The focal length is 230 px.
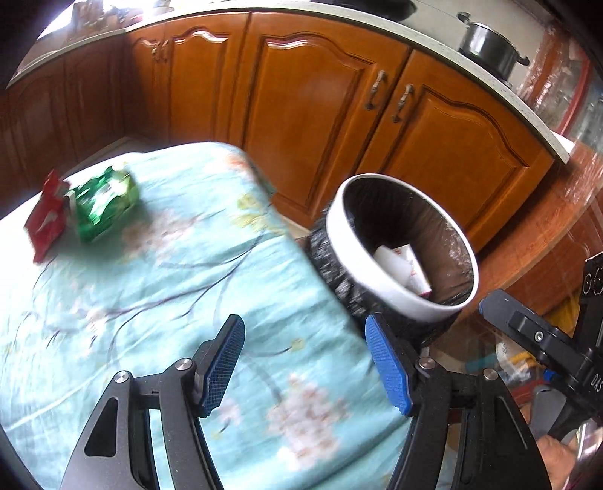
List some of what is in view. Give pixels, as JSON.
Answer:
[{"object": "dark lidded pot", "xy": [490, 45]}, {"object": "red packet", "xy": [47, 217]}]

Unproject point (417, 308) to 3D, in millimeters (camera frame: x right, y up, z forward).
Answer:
(91, -43, 173)

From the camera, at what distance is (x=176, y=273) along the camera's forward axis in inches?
6.39

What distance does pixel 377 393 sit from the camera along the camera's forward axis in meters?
0.142

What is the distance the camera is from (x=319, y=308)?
0.571 ft

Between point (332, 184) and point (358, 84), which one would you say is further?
point (332, 184)

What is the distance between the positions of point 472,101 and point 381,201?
0.389m

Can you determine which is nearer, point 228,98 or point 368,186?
point 368,186

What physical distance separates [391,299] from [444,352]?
0.792m

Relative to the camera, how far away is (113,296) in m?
0.134

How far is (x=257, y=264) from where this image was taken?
184 millimetres

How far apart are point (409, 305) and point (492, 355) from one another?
83.8cm

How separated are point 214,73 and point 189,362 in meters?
0.853

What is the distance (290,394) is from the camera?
0.432ft

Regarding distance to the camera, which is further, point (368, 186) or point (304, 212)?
point (304, 212)

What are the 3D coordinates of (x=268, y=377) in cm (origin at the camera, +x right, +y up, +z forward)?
(-2.5, -7.9, 13.6)

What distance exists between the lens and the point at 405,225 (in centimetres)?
33.3

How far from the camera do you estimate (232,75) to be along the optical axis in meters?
0.545
